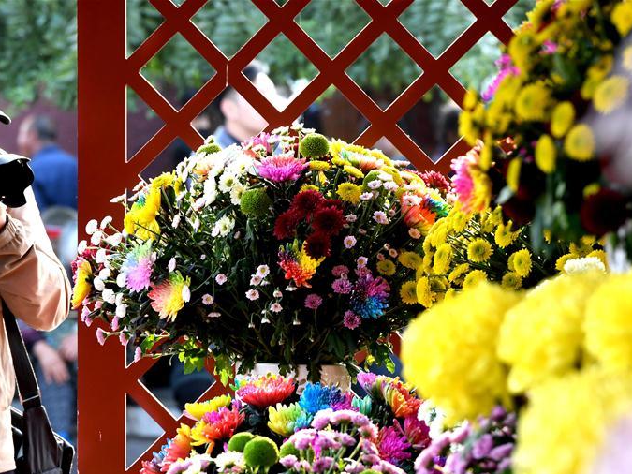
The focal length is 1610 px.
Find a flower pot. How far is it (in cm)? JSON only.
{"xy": [302, 375], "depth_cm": 265.1}
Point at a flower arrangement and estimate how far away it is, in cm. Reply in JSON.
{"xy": [261, 256], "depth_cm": 261.9}
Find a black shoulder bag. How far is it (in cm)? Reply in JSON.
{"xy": [36, 446], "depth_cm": 294.7}
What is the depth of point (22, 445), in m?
2.988
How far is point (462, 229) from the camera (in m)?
2.535
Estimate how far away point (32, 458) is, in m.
2.941
